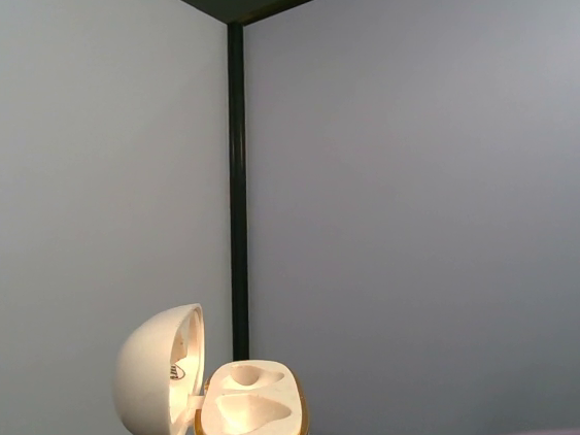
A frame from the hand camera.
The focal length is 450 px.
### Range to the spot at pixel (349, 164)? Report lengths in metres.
0.887 m

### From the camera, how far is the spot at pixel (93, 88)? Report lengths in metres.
0.729 m

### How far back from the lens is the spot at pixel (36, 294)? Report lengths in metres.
0.646 m

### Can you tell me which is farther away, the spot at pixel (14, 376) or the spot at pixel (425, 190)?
the spot at pixel (425, 190)

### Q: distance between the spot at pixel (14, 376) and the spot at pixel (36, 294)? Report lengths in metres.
0.121 m

